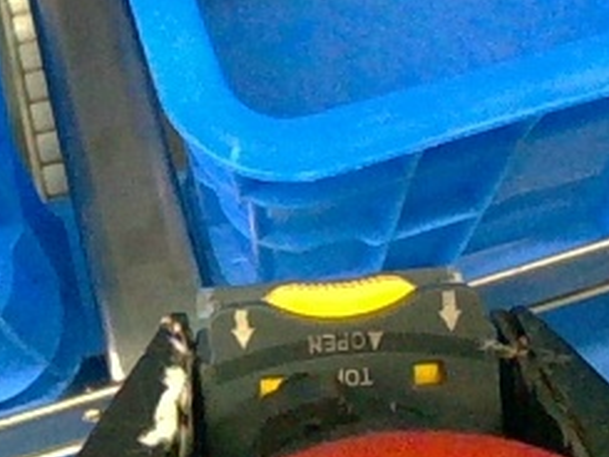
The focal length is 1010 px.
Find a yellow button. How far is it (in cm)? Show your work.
Position in the image: (356, 296)
Edges: (270, 305), (406, 293)
Size in pixels = √((406 - 270)² + (305 - 293)²) = 137 px
Real size ≈ 1.2 cm
Distance = focal length × real size / size in pixels = 1010 × 1.2 / 137 = 8.8 cm
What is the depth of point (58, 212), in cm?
36.3
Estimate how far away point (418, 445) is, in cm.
6.7
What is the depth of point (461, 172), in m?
0.253
